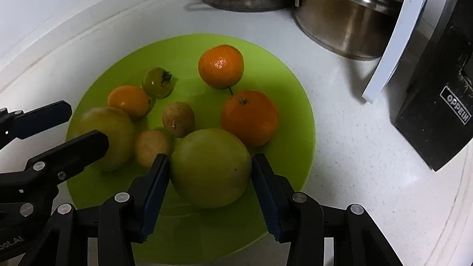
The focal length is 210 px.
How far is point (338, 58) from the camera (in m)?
0.208
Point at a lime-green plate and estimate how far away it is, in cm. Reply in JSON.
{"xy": [294, 87], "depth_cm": 16.2}
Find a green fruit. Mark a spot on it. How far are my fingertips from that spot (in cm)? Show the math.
Where the fingertips would meet: pixel (212, 159), depth ≈ 12.9 cm
Green fruit: pixel (211, 168), depth ≈ 10.2 cm
Ahead = object depth - fingertip depth = 10.2 - 12.9 = -2.7 cm
Right of the fingertips ≈ -0.1 cm
Down from the fingertips ≈ -0.3 cm
Distance = sqrt(ahead^2 + right^2 + down^2) = sqrt((-2.7)^2 + (-0.1)^2 + (-0.3)^2) = 2.7 cm
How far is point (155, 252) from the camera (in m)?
0.099
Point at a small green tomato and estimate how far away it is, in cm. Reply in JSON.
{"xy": [158, 82], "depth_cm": 17.7}
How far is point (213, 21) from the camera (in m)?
0.280
